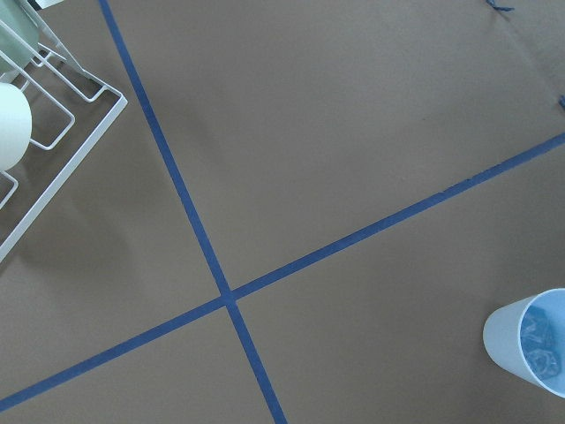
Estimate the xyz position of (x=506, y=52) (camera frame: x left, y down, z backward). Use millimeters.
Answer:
(-244, -177, -448)

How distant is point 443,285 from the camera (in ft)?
1.271

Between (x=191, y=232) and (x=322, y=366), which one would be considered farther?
(x=191, y=232)

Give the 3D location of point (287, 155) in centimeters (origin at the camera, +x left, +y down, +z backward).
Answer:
(-0.4, -6.0, -42.4)

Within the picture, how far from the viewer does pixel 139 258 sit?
0.401 meters

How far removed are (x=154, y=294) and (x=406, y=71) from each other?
13.75 inches

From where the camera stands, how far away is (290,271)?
1.293 feet

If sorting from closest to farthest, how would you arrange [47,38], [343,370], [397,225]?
1. [343,370]
2. [397,225]
3. [47,38]

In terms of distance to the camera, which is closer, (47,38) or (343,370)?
(343,370)

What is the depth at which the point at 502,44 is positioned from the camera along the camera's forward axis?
45.0 centimetres

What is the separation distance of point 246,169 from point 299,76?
0.394ft

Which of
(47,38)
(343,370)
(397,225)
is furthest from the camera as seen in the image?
(47,38)

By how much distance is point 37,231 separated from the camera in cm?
41.0

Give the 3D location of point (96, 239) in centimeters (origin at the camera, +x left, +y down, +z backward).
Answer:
(18.4, 2.5, -40.7)

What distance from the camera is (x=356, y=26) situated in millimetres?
461

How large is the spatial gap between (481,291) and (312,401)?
18.7 centimetres

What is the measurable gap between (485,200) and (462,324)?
12.4cm

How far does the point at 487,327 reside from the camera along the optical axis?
0.368 metres

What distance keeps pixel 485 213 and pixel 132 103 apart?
1.253ft

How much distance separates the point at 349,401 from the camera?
36.5 cm

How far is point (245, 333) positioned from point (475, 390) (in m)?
0.212

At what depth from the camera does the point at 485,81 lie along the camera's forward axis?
1.442ft

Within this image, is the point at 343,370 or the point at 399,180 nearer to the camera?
the point at 343,370
